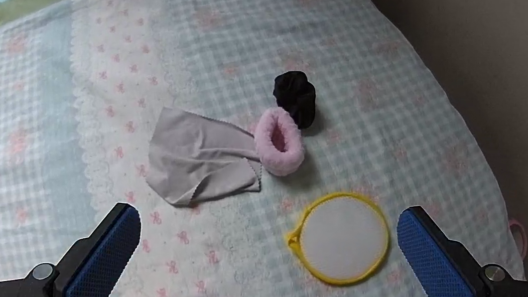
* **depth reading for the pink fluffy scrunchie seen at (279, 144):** 13.9 inches
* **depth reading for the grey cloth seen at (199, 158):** 14.4 inches
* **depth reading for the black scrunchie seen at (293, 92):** 14.7 inches
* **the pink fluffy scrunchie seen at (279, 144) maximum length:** 3.1 inches
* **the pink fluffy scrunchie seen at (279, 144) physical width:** 2.0 inches
